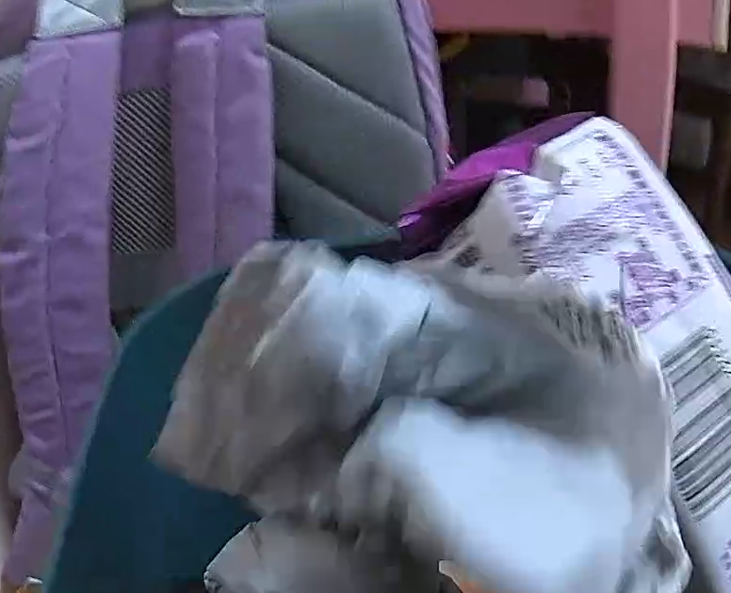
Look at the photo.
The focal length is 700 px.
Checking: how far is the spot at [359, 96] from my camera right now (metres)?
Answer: roughly 0.373 m
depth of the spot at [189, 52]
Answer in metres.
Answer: roughly 0.356 m
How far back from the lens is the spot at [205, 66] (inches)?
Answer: roughly 14.0 in
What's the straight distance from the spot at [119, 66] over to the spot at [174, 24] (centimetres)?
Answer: roughly 3.8 cm
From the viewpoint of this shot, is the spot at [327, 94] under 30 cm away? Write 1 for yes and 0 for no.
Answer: 0
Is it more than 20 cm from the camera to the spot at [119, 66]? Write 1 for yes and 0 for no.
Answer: 1
